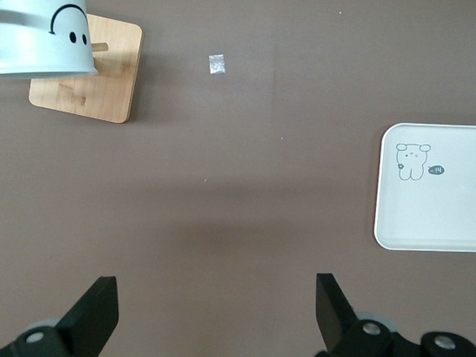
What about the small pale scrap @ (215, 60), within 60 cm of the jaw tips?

yes

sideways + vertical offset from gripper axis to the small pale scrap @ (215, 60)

left: 3.1 cm / up: 18.2 cm

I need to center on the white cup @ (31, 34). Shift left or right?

left

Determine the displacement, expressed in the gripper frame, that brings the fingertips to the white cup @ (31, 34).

left: 15.7 cm / up: 14.9 cm / forward: 11.6 cm

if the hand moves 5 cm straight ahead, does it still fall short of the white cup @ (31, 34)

yes

